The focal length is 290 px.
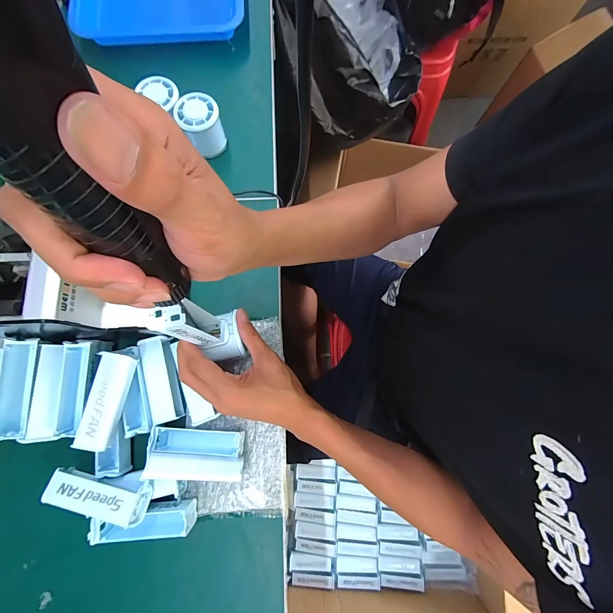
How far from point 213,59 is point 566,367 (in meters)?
0.616

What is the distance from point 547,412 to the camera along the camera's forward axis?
0.601 ft

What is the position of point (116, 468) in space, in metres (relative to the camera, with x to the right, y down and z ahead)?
(-0.210, 0.179, 0.325)

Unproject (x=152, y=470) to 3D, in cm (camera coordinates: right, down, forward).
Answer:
(-15.8, 16.8, 30.0)

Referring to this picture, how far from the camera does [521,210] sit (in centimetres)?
21.3

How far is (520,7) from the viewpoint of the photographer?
995 mm

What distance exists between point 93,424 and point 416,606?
800 millimetres

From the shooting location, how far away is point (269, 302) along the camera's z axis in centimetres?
38.8

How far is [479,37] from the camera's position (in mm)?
1098

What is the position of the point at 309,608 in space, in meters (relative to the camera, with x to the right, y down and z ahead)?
(0.006, 0.670, 0.650)

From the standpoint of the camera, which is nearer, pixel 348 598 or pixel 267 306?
pixel 267 306

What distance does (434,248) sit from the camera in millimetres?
351

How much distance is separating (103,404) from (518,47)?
1727 millimetres

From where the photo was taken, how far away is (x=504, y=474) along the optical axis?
214 millimetres

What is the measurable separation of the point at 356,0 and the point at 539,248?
2.662ft

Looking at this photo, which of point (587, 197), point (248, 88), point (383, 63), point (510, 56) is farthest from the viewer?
point (510, 56)

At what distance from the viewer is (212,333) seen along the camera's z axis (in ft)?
1.063

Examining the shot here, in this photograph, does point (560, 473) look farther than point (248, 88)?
No

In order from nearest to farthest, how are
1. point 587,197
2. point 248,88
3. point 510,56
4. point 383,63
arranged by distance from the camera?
point 587,197, point 248,88, point 383,63, point 510,56

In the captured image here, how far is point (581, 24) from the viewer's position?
82.2cm

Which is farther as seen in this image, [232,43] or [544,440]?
[232,43]

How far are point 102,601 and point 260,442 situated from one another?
0.566 meters

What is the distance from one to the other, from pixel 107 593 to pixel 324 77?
44.66 inches
